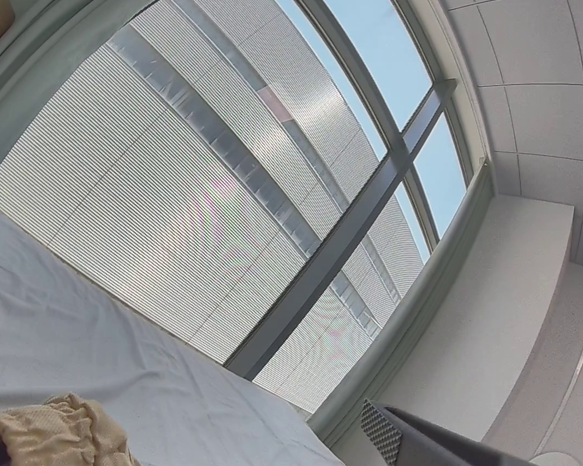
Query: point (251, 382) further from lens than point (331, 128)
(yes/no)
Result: no
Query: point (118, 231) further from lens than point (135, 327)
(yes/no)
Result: yes
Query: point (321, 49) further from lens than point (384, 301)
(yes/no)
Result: no
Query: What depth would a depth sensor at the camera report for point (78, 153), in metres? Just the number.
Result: 0.77
